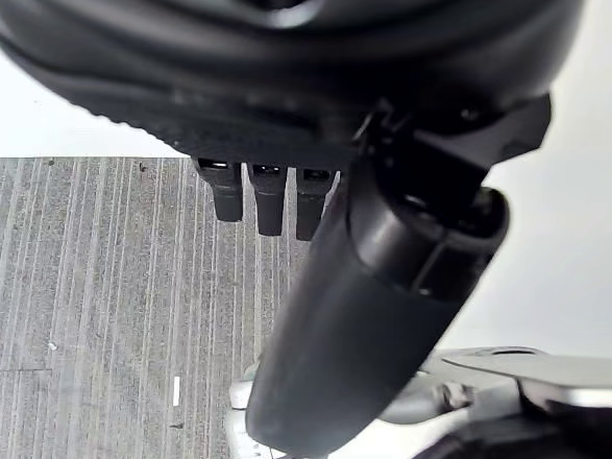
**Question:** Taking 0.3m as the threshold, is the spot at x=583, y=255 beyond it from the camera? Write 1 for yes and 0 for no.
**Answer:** 0

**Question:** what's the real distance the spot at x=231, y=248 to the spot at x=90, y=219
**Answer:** ~0.296m

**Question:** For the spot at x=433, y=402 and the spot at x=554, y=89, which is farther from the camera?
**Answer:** the spot at x=554, y=89

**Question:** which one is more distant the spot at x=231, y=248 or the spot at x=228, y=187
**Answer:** the spot at x=231, y=248

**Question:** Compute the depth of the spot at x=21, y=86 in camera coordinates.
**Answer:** ~0.549m

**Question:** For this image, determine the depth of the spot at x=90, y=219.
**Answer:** ~0.675m

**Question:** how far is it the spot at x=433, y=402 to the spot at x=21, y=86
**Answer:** ~0.746m

